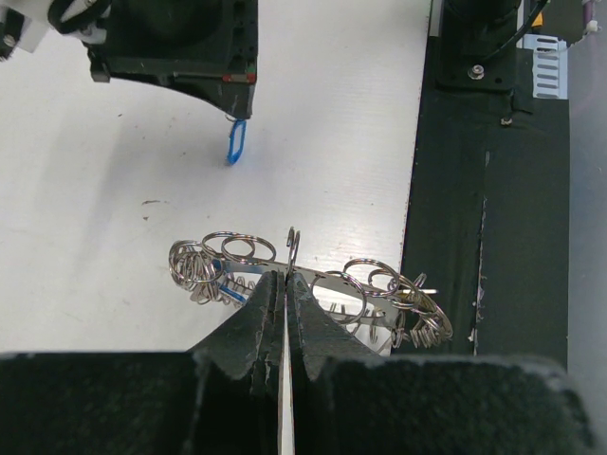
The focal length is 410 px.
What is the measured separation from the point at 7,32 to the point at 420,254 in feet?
1.041

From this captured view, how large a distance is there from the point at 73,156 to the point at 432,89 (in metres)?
0.360

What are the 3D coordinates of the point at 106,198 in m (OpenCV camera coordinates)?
(-0.189, -0.028, 0.388)

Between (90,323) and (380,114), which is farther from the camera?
(380,114)

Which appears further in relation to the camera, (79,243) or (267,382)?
(79,243)

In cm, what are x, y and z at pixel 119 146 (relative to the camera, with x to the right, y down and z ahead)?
(-18.5, -8.1, 40.6)

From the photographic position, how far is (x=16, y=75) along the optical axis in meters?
0.448

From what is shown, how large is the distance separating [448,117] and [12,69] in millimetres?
473

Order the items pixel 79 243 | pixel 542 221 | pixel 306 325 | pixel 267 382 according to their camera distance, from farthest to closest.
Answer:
pixel 79 243 > pixel 542 221 > pixel 306 325 > pixel 267 382

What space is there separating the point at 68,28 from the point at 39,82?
0.940ft

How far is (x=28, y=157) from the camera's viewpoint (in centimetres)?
41.2

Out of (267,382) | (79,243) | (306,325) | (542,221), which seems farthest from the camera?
(79,243)

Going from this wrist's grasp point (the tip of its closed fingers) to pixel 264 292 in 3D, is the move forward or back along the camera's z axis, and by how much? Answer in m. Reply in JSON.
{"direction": "back", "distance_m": 0.033}

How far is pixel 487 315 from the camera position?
0.324 metres

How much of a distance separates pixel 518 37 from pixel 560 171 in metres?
0.129

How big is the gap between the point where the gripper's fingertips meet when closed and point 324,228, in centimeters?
21.2

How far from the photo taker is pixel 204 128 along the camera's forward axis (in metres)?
0.403

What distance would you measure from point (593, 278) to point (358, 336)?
0.189m

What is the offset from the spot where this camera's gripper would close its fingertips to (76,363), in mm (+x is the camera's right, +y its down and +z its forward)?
(-13, -9, -116)

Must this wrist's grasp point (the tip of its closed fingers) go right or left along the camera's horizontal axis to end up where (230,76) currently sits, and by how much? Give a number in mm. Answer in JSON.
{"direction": "left", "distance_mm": 37}

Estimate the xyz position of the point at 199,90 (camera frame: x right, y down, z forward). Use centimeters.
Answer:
(-7.5, -9.8, 29.3)

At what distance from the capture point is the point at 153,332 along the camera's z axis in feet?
1.129

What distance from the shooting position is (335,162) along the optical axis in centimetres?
37.8

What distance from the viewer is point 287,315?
10.4 cm

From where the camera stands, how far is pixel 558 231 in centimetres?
34.0

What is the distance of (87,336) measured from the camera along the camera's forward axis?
1.141 feet
